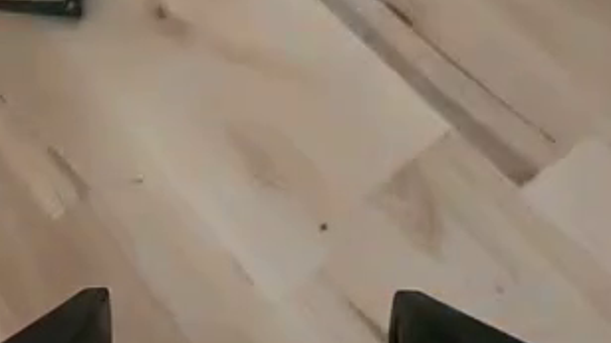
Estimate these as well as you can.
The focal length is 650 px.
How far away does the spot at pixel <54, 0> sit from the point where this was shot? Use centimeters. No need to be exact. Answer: ~26 centimeters
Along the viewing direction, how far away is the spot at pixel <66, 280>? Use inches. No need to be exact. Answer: ~9 inches
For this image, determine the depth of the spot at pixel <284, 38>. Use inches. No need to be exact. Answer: ~10 inches
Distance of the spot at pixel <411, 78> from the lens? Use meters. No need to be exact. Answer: ~0.25 meters
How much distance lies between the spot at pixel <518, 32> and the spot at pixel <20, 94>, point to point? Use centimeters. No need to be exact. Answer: ~19 centimeters
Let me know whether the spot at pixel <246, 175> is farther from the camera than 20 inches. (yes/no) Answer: no
